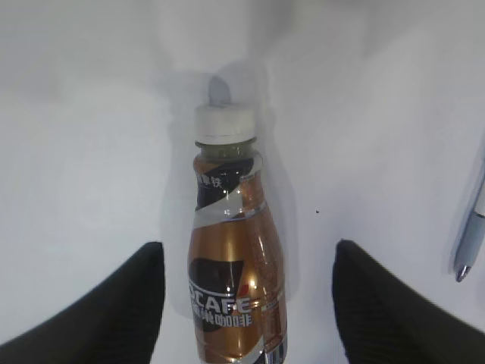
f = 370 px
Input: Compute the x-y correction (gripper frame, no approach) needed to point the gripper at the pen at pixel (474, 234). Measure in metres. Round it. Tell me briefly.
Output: You'd move 0.16 metres right and 0.06 metres down.
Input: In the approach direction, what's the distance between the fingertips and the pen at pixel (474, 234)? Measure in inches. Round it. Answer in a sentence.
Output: The gripper's remaining advance to be level with the pen at pixel (474, 234) is 5 inches.
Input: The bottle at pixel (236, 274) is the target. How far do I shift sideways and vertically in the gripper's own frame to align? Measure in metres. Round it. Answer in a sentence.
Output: It's 0.01 metres left and 0.05 metres down in the gripper's frame.
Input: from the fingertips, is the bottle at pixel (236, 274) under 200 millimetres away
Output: Yes
